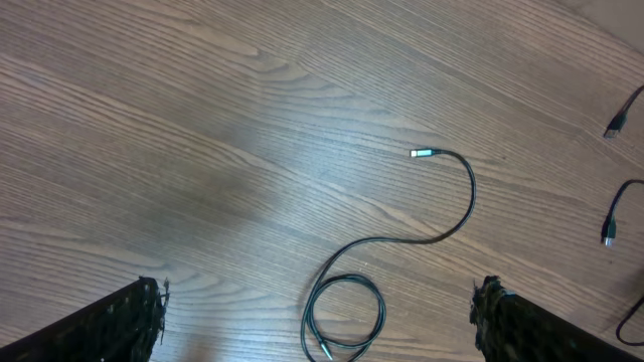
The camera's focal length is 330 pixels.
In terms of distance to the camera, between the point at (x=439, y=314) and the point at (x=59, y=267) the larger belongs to the point at (x=439, y=314).
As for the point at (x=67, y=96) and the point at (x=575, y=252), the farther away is the point at (x=575, y=252).
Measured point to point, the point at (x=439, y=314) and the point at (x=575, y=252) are 248 millimeters apart.
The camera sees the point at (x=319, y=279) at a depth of 433 millimeters.
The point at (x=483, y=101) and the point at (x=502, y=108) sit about 33 millimeters from each other.
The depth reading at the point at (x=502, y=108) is 473 millimeters.
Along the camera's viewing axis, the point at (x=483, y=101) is 467 millimeters out.
